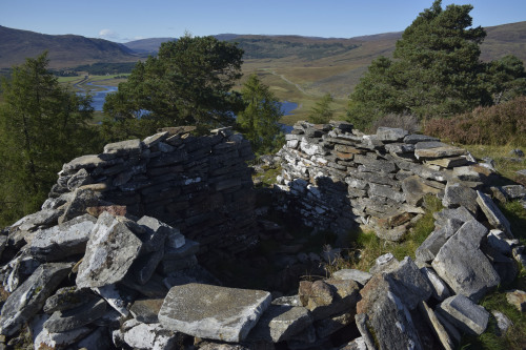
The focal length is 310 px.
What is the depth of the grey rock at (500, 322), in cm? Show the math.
Edges: (494, 310), (503, 334)
Physical size: about 32.1 cm
Size in pixels = sqrt((503 - 494)^2 + (334 - 310)^2) = 26 px
Depth = focal length * physical size / size in pixels = 310 * 32.1 / 26 = 382.7 cm
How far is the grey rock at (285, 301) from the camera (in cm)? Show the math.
Edges: (271, 302), (301, 302)
Physical size: about 38.6 cm
Size in pixels = 301 - 271 = 30 px
Depth = focal length * physical size / size in pixels = 310 * 38.6 / 30 = 398.9 cm
